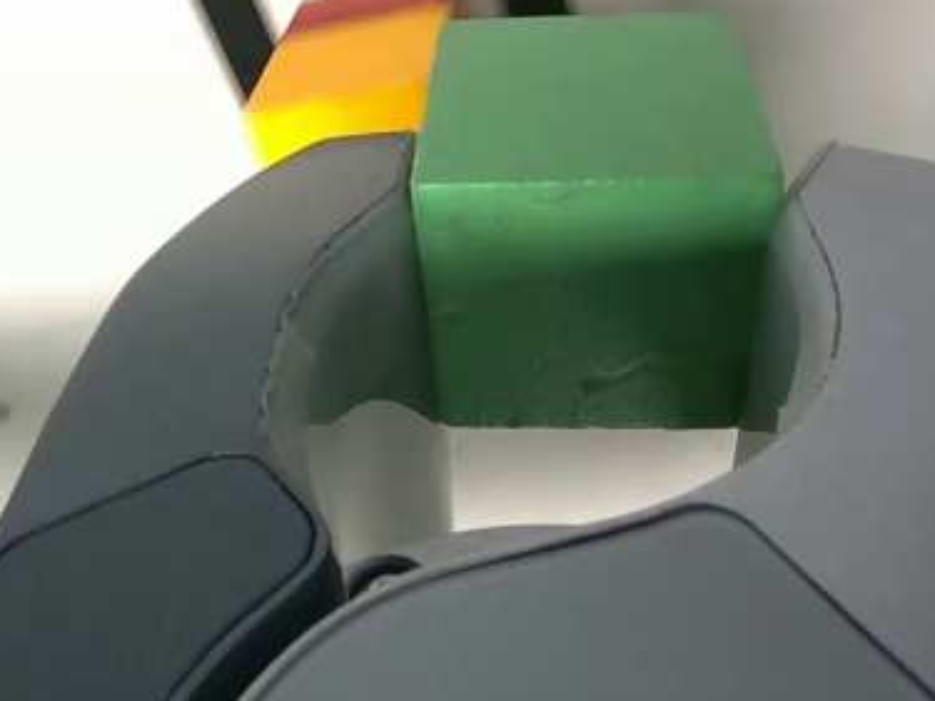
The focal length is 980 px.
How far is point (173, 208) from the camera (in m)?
0.303
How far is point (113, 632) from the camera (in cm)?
6.4
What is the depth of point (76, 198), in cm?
30.3
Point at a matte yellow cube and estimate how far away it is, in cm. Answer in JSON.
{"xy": [342, 81], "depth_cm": 19.7}
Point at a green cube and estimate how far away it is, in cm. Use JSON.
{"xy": [597, 175], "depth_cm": 9.8}
